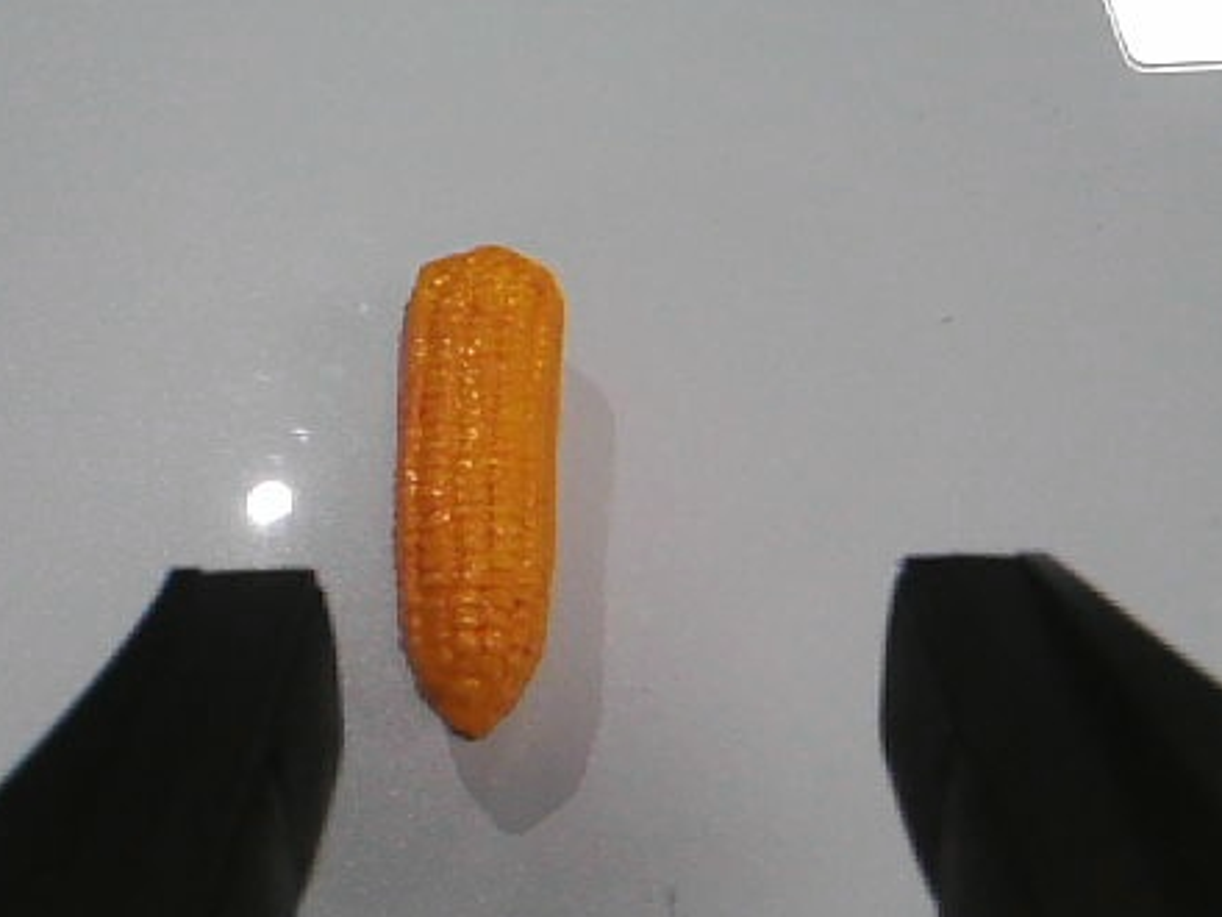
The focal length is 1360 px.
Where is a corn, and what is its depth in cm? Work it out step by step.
Pixel: (484, 312)
Edges: (467, 734), (485, 248)
Apparent size = √((485 − 467)² + (734 − 248)²) = 486 px
Actual size ≈ 13.2 cm
Depth = focal length × actual size / apparent size = 1360 × 13.2 / 486 = 36.9 cm
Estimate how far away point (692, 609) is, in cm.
36.5
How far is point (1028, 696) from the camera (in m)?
0.095
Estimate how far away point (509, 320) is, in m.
0.374
